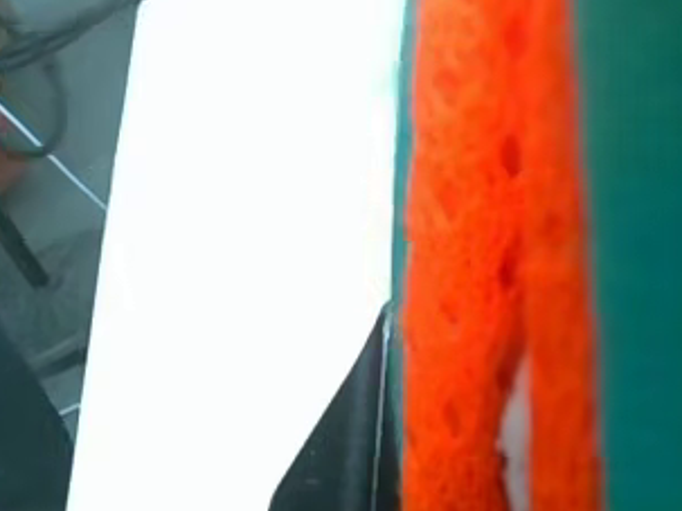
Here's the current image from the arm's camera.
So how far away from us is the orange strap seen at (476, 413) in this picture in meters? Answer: 0.059
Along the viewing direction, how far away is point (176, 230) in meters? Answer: 0.424
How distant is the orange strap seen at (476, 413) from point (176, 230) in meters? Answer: 0.375
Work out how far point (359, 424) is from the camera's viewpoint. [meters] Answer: 0.071
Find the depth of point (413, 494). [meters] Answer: 0.062
